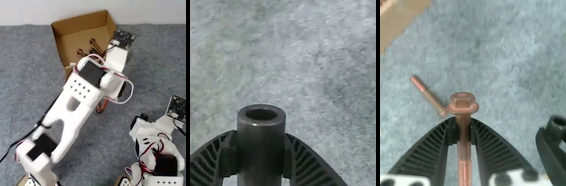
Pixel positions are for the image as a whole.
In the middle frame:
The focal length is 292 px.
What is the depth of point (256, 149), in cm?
10.3
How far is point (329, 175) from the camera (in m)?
0.098
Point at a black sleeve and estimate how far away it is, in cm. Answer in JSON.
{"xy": [260, 155], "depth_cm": 10.4}
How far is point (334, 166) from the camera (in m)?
0.207
